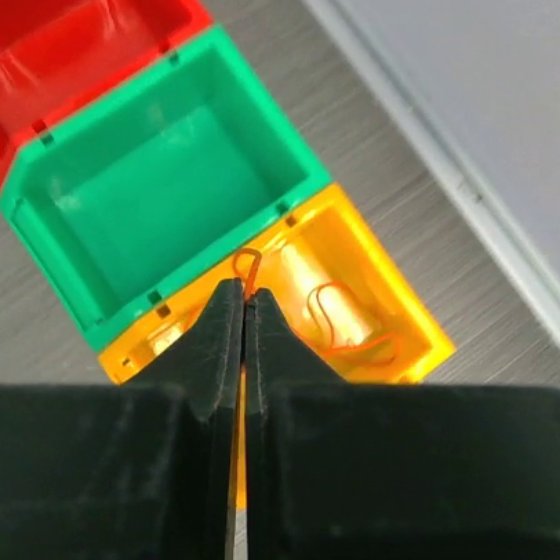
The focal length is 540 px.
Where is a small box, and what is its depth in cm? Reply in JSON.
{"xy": [174, 168], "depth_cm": 39.4}
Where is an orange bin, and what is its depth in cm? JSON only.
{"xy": [345, 300], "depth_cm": 38.3}
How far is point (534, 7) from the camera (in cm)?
30.5
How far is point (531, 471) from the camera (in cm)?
3.2
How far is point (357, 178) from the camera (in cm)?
40.1
